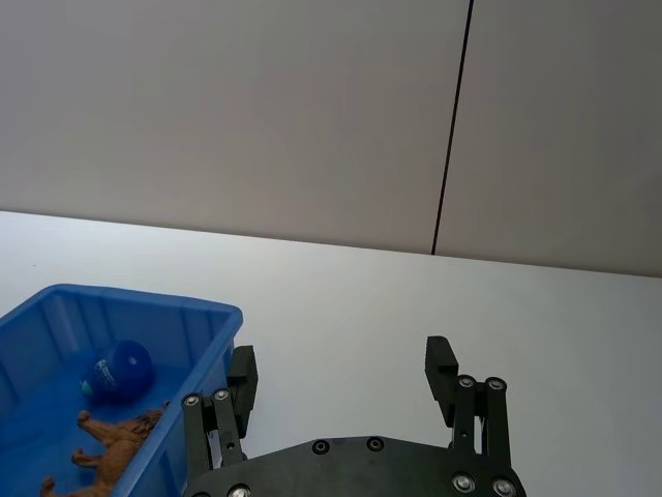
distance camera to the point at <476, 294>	0.477 meters
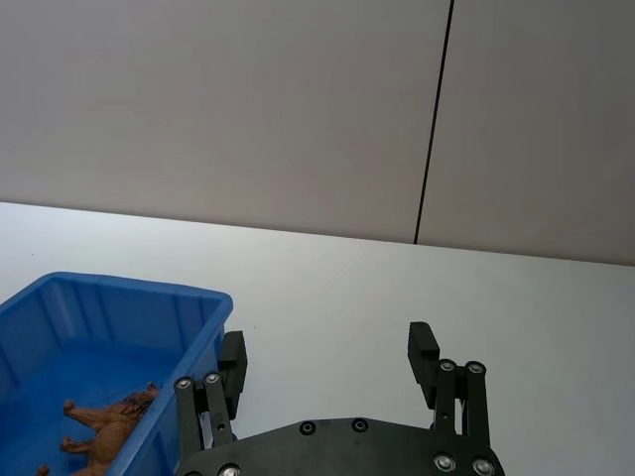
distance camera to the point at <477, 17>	0.425 meters
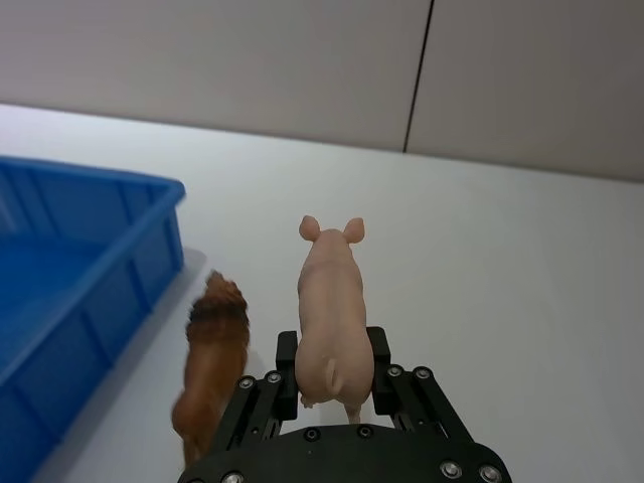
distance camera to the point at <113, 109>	0.566 meters
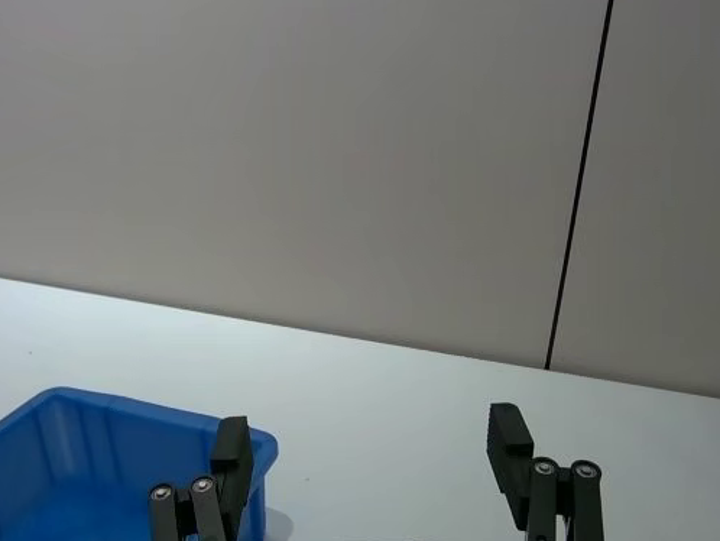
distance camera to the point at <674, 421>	0.489 meters
